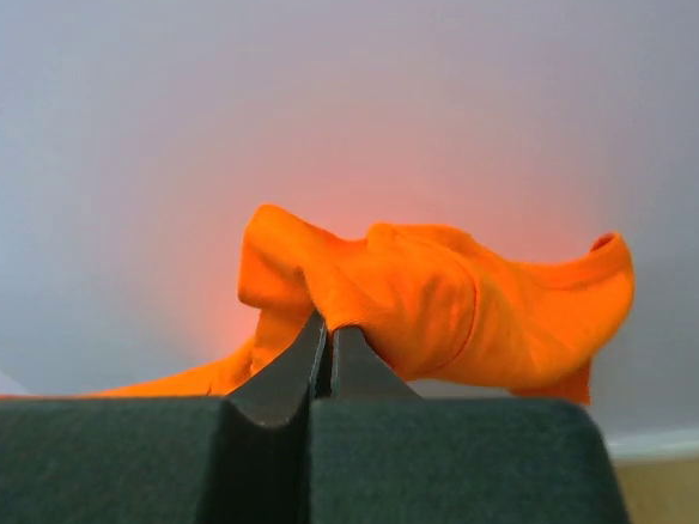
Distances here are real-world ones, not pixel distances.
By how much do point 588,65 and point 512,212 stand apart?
14.0 cm

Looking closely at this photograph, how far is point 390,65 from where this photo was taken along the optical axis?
38.7 cm

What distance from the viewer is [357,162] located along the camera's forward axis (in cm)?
44.5

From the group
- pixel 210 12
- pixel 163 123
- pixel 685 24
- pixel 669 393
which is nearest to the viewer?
pixel 685 24

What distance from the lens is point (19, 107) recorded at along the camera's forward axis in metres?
0.475

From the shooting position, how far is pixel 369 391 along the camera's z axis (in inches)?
3.25

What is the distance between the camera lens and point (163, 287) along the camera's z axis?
1.965 feet

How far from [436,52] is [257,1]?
0.494ft

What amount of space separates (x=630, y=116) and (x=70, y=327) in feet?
2.433

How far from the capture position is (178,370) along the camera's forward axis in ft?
2.306

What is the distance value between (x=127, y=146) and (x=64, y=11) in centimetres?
12.8

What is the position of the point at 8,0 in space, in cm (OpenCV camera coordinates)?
(-30.2, -23.2, 41.1)

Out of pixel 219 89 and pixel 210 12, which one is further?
pixel 219 89

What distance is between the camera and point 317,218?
491 mm

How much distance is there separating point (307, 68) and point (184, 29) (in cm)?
11.1

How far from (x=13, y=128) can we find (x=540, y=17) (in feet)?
1.712

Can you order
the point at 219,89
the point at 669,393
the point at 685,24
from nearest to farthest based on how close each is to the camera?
the point at 685,24 → the point at 219,89 → the point at 669,393

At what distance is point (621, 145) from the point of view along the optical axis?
1.277 feet

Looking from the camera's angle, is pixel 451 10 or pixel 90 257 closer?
pixel 451 10

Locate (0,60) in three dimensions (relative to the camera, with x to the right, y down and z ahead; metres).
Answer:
(-0.336, -0.194, 0.447)

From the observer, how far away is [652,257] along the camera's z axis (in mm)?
446

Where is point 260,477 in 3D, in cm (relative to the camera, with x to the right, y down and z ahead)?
(-0.9, 2.3, 5.0)
